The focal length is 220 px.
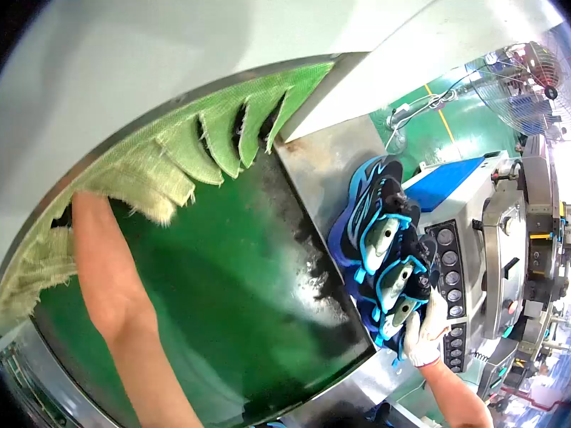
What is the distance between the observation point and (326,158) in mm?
406

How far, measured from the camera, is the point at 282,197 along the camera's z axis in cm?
40.2

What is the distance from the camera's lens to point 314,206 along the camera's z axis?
15.71 inches

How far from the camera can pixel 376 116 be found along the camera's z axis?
1.264 m

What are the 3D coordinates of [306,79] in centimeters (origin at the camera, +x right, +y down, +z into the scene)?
(1.8, -12.8, 18.0)

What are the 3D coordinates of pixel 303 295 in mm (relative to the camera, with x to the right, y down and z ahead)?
(34, 161, 415)

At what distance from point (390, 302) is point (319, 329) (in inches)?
7.04

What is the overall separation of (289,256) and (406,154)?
53.27 inches

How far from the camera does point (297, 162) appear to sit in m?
0.393

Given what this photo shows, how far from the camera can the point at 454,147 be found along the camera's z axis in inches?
62.00

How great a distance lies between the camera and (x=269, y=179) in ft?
1.294

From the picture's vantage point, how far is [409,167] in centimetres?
135.5

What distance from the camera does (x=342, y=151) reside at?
41.6 cm

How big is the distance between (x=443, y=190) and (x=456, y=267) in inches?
12.14

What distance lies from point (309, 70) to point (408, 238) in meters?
0.324

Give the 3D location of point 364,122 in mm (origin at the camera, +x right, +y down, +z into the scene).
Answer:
(174, -208, 440)
